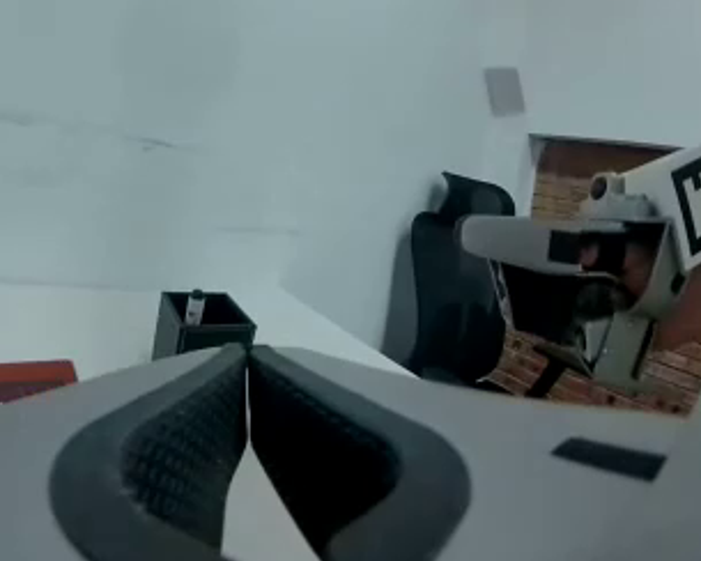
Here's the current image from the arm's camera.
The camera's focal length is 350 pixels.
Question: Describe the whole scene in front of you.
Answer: My closed gripper fingers fill the lower part of the view, above a white surface that holds a dark open-topped holder with a pen-like item in it and a red object at the left edge. Behind is a plain pale wall with a few marks on it. On the right are a black office chair, a white and grey robotic device, and a brown brick-patterned area.

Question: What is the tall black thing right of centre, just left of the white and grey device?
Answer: An office chair

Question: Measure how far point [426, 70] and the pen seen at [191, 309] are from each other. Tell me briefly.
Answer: Around 104.7 cm, point to point.

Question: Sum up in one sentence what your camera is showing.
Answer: Two dark gripper fingers with textured inner pads point over a white surface towards a dark open box, with an office chair and another piece of robotic equipment off to the right.

